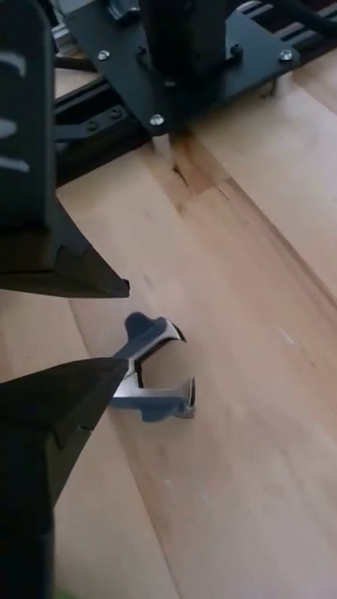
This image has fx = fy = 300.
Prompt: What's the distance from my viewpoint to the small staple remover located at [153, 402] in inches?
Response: about 6in

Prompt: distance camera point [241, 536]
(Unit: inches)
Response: about 5in

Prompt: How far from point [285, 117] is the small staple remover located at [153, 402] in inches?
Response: about 9in

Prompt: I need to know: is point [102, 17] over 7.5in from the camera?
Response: yes

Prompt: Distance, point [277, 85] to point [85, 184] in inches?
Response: about 7in

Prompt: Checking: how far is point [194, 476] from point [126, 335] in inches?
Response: about 3in

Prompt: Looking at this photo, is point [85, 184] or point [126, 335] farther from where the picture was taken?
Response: point [85, 184]

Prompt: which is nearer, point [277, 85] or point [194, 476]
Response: point [194, 476]

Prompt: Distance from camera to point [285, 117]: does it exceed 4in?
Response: yes

